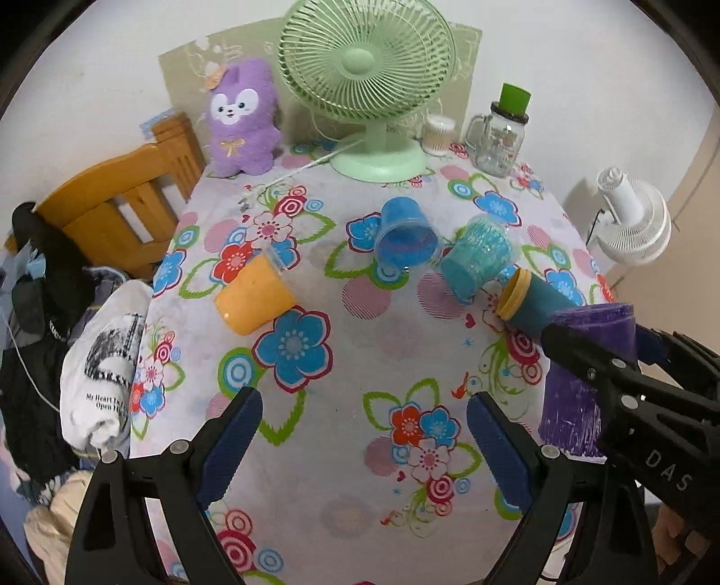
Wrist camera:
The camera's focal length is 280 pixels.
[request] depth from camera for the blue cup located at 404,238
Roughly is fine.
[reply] 34 centimeters
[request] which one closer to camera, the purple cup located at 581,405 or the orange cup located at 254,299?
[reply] The purple cup
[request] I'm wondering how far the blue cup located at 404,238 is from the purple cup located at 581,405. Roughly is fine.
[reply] 29 centimeters
